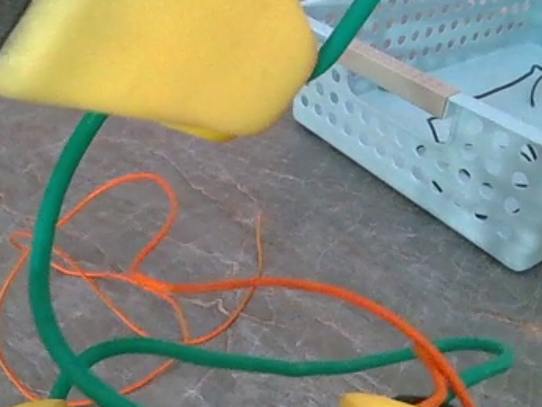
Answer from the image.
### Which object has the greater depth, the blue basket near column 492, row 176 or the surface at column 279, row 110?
It would be the blue basket near column 492, row 176.

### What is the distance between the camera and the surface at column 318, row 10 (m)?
0.411 metres or so.

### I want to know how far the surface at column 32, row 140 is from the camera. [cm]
Maybe 41.5 centimetres.

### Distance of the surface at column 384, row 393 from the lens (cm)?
It's about 26.8 centimetres away.

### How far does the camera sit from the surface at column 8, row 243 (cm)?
Estimated at 32.8 centimetres.

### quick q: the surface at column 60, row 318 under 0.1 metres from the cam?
No

